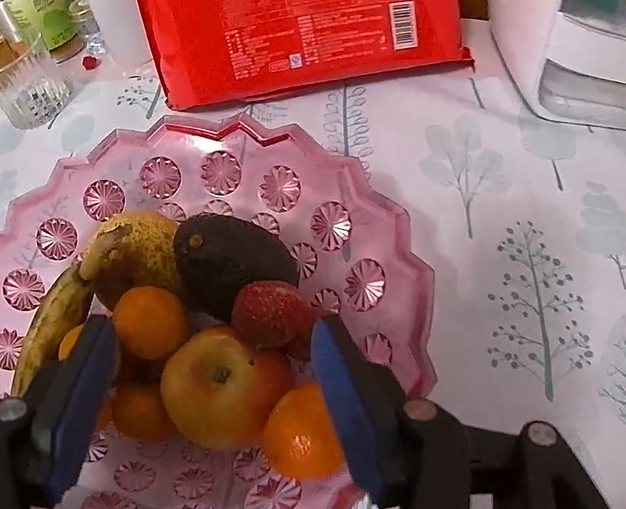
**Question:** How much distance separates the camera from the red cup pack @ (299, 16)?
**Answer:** 12.3 inches

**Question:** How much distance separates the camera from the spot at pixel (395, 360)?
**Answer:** 8.2 inches

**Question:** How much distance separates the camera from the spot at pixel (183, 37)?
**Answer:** 12.1 inches

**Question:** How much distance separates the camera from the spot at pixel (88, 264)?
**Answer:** 8.3 inches

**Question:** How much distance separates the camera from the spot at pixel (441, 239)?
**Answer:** 12.0 inches

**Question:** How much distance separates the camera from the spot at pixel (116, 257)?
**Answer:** 8.8 inches

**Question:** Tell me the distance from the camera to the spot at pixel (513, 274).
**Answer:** 11.3 inches

